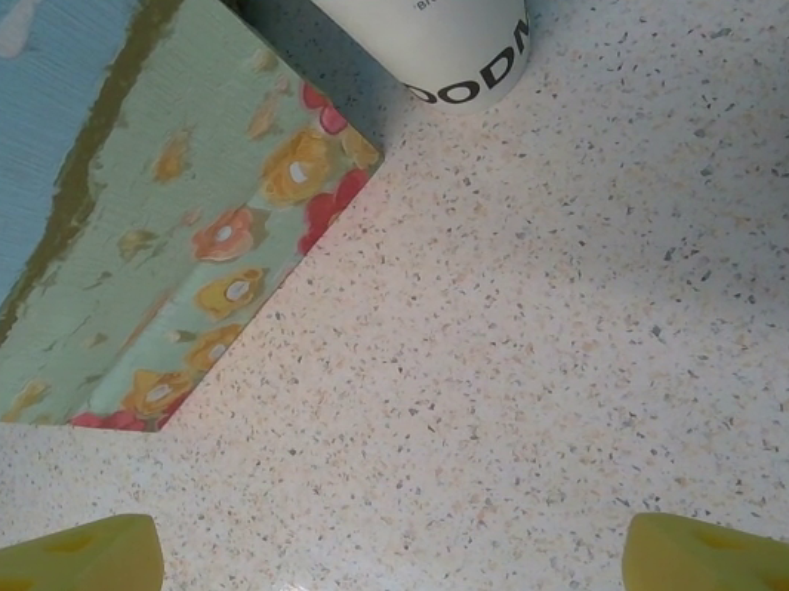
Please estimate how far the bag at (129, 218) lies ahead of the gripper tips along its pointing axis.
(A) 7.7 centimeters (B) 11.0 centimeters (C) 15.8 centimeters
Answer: C
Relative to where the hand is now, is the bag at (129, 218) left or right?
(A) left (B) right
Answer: A
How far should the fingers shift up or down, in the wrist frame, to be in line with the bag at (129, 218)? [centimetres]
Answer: 0.9 centimeters up.
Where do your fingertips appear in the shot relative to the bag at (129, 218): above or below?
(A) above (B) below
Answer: B
